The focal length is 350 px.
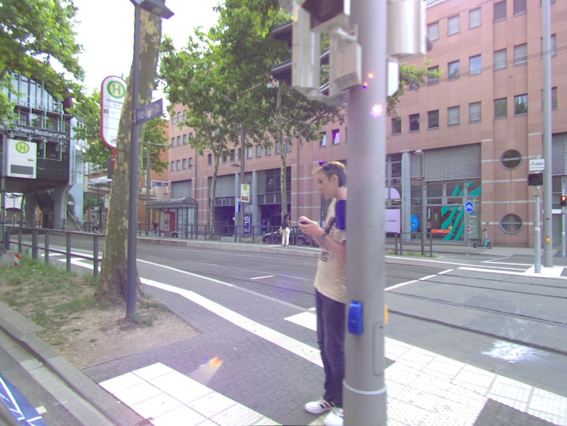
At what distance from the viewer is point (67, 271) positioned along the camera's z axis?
26.7 ft

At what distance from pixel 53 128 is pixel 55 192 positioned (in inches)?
276

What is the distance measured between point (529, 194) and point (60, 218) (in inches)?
1668

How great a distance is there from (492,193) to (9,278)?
2505 centimetres

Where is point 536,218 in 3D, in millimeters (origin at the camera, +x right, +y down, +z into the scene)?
(15420, 325, 21437)

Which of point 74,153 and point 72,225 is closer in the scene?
point 74,153

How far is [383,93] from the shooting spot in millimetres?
2087

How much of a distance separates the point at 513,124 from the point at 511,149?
1.58 m

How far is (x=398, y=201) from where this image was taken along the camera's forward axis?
30074 millimetres

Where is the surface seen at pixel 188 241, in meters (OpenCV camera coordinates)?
(-5.81, 1.73, 21.72)

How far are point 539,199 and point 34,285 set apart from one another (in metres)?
25.1

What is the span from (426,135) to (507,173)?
19.7ft

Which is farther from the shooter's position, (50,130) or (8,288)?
(50,130)

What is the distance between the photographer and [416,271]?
11.1m

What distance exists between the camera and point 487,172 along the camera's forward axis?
76.2 feet

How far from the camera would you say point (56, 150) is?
35.8m

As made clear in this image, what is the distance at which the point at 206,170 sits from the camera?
43.2m

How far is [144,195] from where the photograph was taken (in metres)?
49.7

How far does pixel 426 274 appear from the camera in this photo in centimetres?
1053

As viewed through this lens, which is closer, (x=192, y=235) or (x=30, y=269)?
(x=30, y=269)

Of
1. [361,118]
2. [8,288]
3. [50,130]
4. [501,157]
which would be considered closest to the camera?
[361,118]

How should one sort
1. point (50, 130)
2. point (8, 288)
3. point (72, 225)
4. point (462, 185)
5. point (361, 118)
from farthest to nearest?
point (72, 225) > point (50, 130) > point (462, 185) > point (8, 288) > point (361, 118)

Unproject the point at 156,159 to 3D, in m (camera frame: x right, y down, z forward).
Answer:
(-12.58, -5.11, 35.14)
